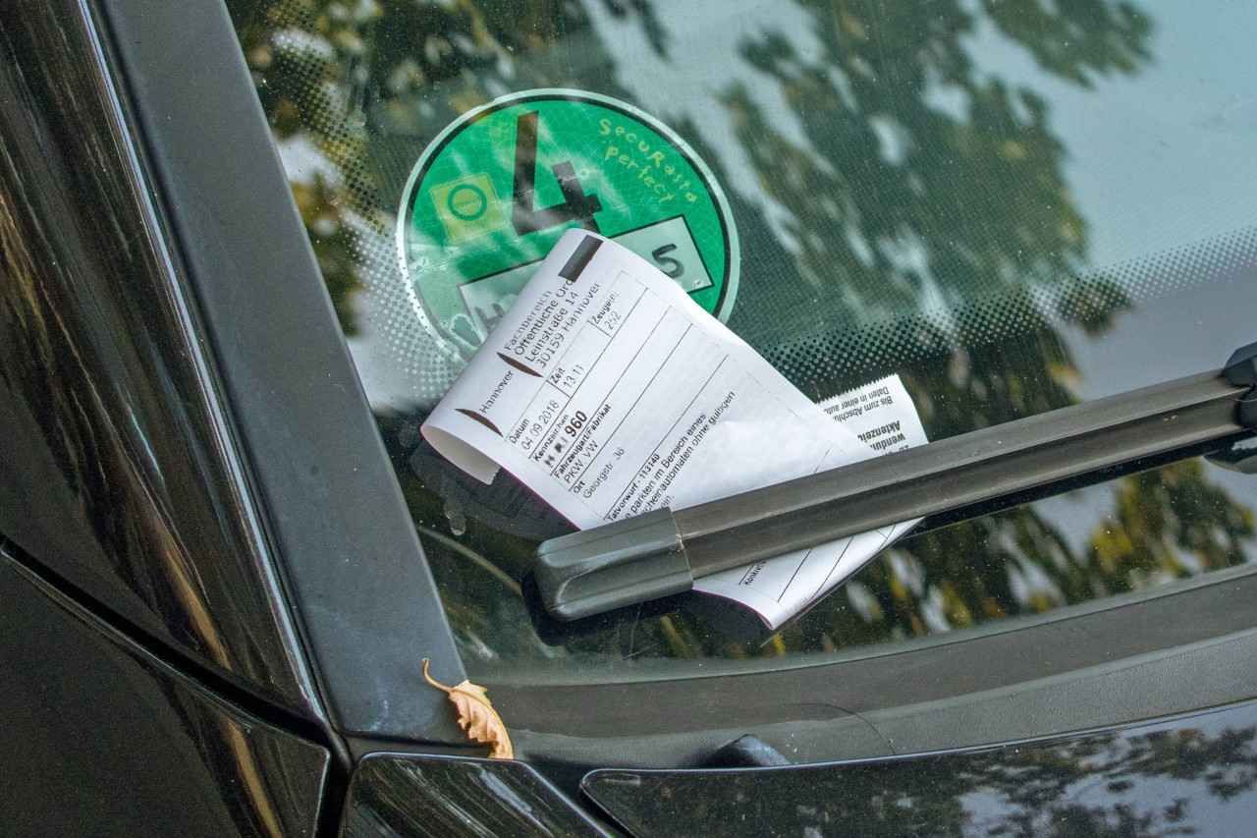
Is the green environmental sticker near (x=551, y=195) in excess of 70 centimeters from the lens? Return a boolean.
False
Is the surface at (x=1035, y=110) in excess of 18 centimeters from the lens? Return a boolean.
True
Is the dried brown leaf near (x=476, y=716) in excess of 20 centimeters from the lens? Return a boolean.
True
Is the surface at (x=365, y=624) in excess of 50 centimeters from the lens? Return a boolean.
False
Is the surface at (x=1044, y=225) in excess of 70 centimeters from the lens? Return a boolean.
False
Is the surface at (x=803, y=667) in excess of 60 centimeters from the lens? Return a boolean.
False
